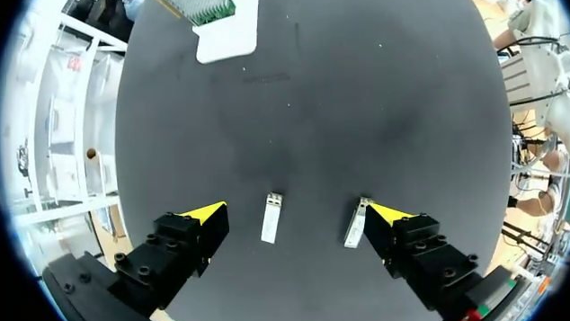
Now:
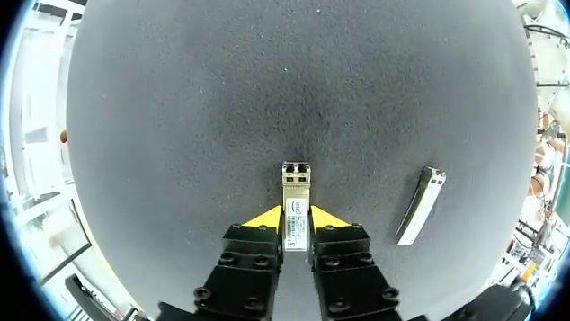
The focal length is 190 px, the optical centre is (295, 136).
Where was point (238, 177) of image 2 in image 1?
[247, 198]
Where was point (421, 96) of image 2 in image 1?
[356, 152]
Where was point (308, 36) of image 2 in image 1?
[285, 121]
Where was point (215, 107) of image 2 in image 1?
[235, 159]
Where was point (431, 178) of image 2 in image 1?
[360, 203]
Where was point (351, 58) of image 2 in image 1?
[309, 133]
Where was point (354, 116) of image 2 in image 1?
[310, 167]
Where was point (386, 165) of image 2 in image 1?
[331, 195]
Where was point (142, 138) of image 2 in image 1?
[189, 172]
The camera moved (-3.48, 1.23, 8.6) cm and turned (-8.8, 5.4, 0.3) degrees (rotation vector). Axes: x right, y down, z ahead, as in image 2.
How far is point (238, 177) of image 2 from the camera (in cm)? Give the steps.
In image 1: (247, 198)
Lens distortion: small
Corrected for the turn = (247, 198) rotated by (8.8, -5.4, -0.3) degrees = (230, 169)
Parallax in x = 230 - 238 = -8 px, too small to triangulate
Estimated depth ≈ 10.4 cm
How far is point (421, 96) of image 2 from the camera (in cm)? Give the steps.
In image 1: (356, 152)
Lens distortion: too large to triangulate
Estimated depth ≈ 9.6 cm
